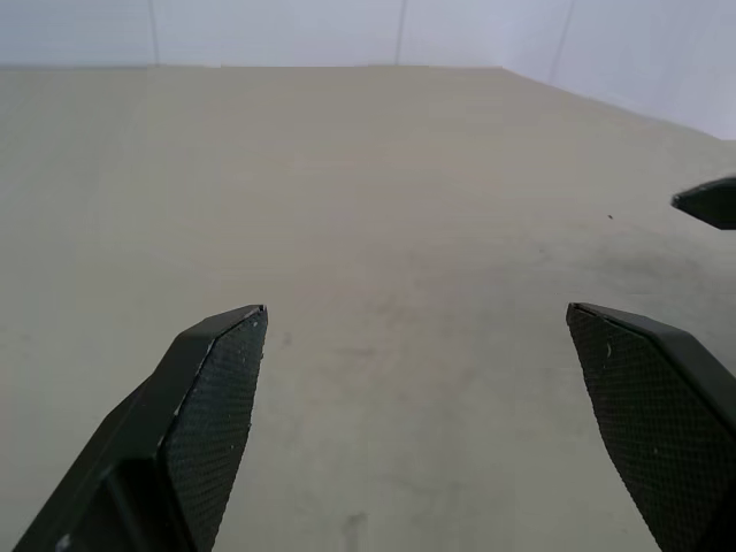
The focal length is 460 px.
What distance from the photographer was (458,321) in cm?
22.7

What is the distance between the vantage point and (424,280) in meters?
0.25

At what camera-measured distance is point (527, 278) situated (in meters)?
0.26

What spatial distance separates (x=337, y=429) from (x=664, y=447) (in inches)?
4.69

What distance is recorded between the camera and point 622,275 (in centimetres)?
27.8

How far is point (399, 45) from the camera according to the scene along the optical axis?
0.71 meters

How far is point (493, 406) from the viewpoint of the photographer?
18.3cm

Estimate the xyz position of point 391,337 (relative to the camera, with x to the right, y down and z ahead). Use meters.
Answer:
(0.010, 0.028, 0.213)

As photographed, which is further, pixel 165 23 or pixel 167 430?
pixel 165 23

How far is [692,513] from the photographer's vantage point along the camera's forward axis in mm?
63

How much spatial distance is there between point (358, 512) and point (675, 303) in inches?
8.81

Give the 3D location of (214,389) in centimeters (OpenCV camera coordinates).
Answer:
(-2.5, 1.8, 7.2)

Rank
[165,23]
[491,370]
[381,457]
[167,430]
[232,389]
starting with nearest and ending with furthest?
[167,430] < [232,389] < [381,457] < [491,370] < [165,23]

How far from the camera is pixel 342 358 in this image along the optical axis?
19.9 centimetres

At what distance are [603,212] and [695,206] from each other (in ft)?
0.38

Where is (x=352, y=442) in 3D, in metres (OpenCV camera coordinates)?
(-0.007, 0.060, 0.165)

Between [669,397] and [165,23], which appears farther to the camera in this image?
[165,23]

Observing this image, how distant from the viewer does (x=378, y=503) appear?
0.15 metres

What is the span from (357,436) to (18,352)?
0.466ft

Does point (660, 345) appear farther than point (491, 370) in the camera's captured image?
No

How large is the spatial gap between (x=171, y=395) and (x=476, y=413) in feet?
0.47

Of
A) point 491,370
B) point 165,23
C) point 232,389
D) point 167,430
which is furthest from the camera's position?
point 165,23
